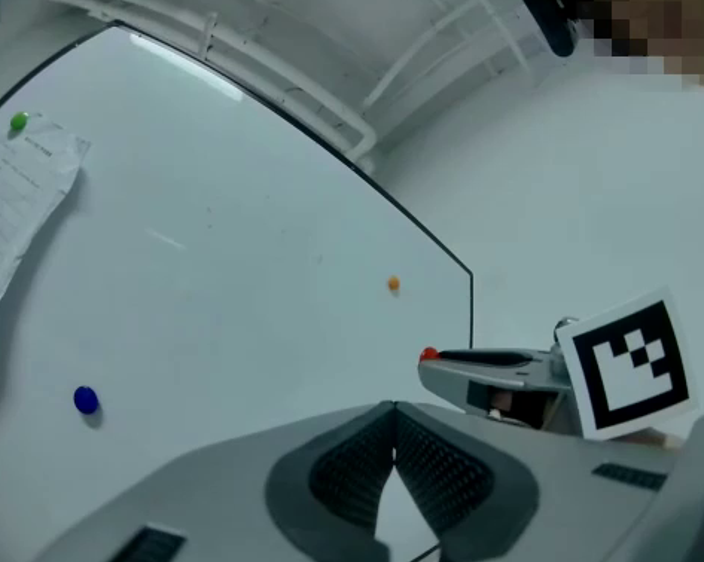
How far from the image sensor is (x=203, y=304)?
258 mm

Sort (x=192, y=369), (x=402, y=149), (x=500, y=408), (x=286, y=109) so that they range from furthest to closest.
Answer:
(x=402, y=149) > (x=286, y=109) > (x=192, y=369) > (x=500, y=408)

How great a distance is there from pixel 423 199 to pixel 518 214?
662mm

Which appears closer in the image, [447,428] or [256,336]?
[447,428]

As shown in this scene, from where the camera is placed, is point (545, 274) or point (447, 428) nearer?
point (447, 428)

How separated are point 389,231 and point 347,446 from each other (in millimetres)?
477

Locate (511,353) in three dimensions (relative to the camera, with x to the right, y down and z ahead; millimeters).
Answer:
(141, 65, 164)

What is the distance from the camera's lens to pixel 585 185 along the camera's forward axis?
0.547 metres

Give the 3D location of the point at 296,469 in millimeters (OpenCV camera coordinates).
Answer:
(-18, 53, 53)

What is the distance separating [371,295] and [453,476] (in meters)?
0.373

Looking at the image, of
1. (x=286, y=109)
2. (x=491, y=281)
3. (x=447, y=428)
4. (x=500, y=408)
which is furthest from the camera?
(x=286, y=109)

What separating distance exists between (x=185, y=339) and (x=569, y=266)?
0.959m

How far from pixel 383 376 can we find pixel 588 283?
0.691 metres

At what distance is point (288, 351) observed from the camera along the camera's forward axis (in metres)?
0.307

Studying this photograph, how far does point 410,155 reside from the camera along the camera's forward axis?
1737 mm

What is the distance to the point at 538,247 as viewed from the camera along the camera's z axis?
648 millimetres

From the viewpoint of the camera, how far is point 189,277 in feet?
0.835

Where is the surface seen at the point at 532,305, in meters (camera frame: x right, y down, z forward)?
(0.594, 0.078, 0.599)

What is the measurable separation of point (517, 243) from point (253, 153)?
2.925 feet

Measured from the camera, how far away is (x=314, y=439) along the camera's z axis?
6.9cm

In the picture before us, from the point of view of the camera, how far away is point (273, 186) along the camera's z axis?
1.150ft

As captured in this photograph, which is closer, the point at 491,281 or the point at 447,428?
the point at 447,428

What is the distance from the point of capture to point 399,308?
468 millimetres
